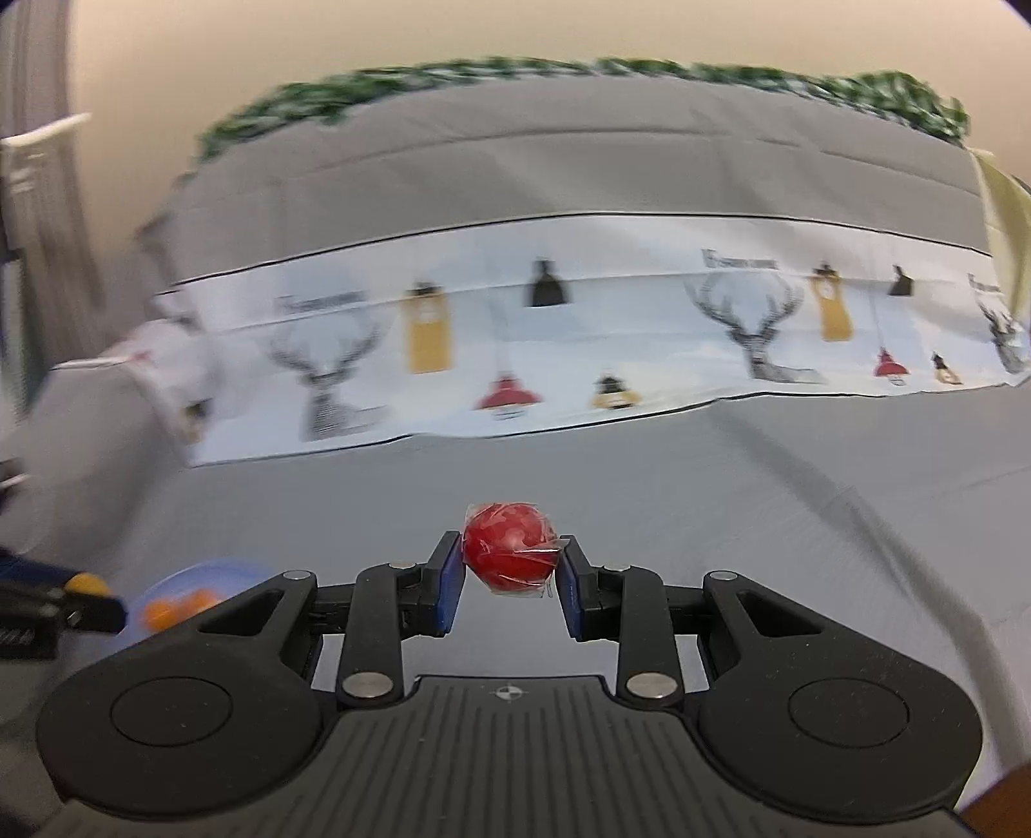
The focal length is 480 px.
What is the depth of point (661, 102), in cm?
55.9
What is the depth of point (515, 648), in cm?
32.7
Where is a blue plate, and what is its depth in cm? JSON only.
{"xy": [194, 575], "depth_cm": 36.9}
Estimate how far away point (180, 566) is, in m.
0.41
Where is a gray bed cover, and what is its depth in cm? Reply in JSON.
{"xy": [774, 516], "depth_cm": 40.2}
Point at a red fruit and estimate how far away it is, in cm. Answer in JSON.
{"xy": [511, 548], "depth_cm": 13.0}
